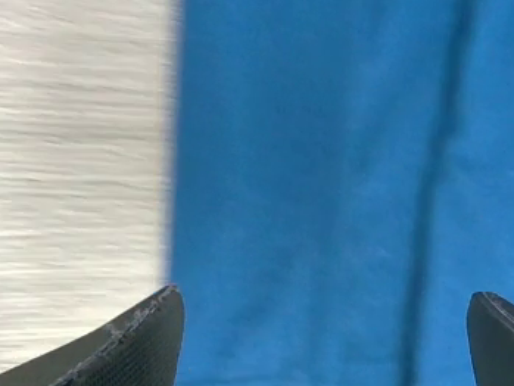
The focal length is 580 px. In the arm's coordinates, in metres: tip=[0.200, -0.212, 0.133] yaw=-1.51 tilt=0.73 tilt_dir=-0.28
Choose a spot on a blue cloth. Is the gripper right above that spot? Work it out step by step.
Blue cloth: pixel (411, 55)
Spot straight below the gripper: (257, 226)
Error right in the picture ≈ 0.072 m
Error up in the picture ≈ 0.076 m
Picture right, in the arm's axes = (cos(yaw), sin(yaw)) = (cos(-1.51), sin(-1.51)) = (0.061, -0.998)
Picture up, in the arm's axes = (-sin(yaw), cos(yaw)) = (0.998, 0.061)
Move = error right · picture right + error up · picture up = 0.072 · (0.061, -0.998) + 0.076 · (0.998, 0.061) = (0.080, -0.067) m
New position = tip + move = (0.200, -0.212) + (0.080, -0.067) = (0.280, -0.279) m
Length of the move = √(0.080² + (-0.067)²) = 0.104 m
Lined up (within 0.02 m)? 0.104 ≥ 0.02, so no
